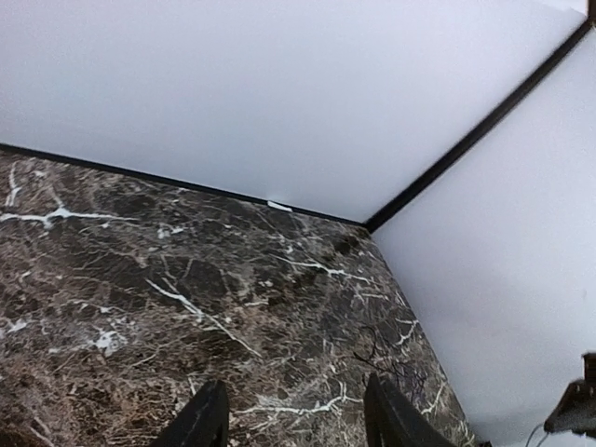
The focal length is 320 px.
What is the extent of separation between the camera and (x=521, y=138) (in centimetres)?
66.3

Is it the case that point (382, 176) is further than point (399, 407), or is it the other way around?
point (382, 176)

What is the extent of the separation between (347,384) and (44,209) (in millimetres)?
481

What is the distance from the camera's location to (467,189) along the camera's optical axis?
765 mm

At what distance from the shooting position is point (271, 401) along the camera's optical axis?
1.131 ft

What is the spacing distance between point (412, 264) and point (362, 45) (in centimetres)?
62.1

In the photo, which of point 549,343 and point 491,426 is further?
point 491,426

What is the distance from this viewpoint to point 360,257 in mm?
742

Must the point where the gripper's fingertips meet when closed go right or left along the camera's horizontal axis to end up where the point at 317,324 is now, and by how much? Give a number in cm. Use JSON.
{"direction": "right", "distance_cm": 4.0}

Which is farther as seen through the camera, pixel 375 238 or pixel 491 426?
pixel 375 238

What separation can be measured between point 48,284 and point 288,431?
314 mm

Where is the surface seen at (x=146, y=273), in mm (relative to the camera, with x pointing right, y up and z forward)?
(-169, -57, 348)

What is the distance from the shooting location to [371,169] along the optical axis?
28.38 inches

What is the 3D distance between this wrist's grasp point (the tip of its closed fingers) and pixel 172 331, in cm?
27.5

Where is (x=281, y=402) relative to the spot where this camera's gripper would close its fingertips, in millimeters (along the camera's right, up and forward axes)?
(-13, -165, 260)

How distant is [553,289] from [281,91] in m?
0.742

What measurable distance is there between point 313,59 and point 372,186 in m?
0.430

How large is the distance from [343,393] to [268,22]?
52.4 cm

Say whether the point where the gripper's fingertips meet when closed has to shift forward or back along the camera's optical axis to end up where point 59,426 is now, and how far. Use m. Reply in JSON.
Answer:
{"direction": "forward", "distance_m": 0.090}

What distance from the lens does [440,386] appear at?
2.000ft

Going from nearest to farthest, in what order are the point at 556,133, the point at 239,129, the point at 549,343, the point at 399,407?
the point at 399,407 → the point at 239,129 → the point at 549,343 → the point at 556,133

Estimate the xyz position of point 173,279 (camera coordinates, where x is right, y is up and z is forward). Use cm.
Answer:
(-14.3, -6.7, 37.0)

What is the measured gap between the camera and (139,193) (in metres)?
0.416

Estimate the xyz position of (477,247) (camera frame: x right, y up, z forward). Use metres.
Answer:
(0.484, -0.058, 0.730)

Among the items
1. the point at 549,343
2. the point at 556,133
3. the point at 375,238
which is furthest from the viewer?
the point at 375,238

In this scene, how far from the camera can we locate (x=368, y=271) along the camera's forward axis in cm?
72.1

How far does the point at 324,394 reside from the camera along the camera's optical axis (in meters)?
0.403
